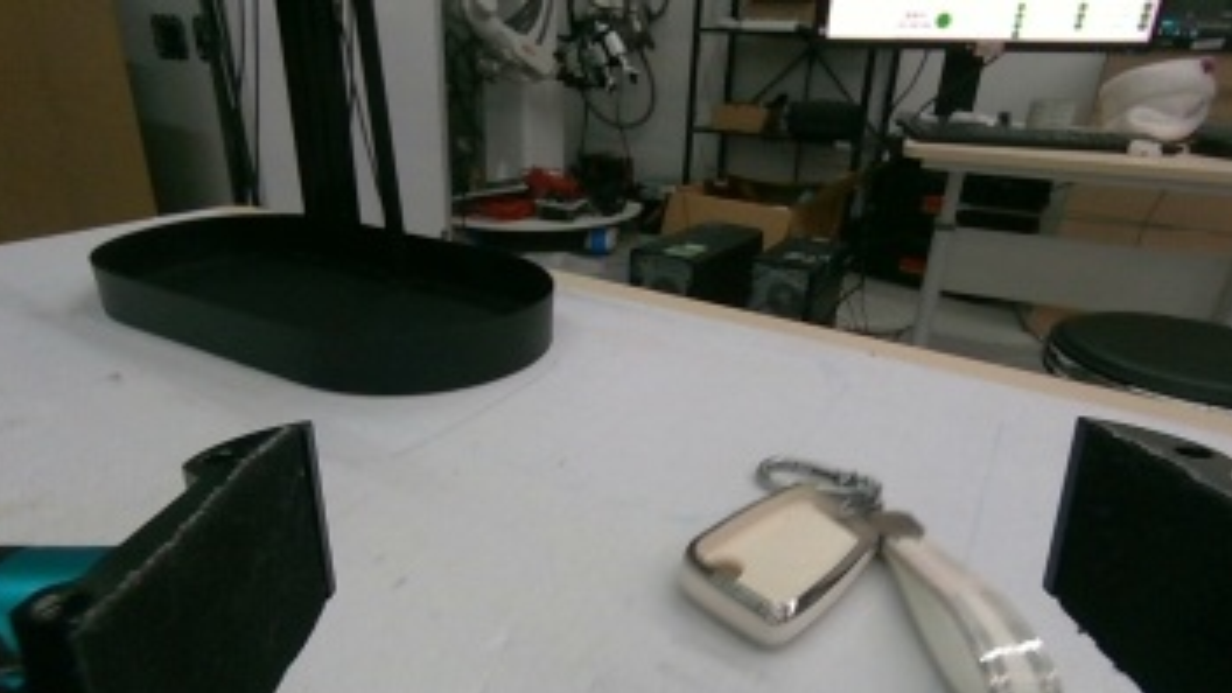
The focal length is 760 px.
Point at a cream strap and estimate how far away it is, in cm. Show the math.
Location: (985, 645)
Opposite edges: (925, 641), (999, 595)
Span in the image = √((999 - 925)² + (641 - 595)²) = 87 px
Real span ≈ 2.3 cm
Depth = focal length · real span / span in the image = 760 · 2.3 / 87 = 20.1 cm
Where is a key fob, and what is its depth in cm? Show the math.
Location: (771, 565)
Opposite edges: (734, 515), (826, 607)
Span in the image = √((826 - 734)² + (607 - 515)²) = 130 px
Real span ≈ 4.1 cm
Depth = focal length · real span / span in the image = 760 · 4.1 / 130 = 24.0 cm
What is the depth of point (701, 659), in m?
0.206
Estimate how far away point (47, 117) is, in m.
1.662
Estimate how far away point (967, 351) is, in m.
2.126
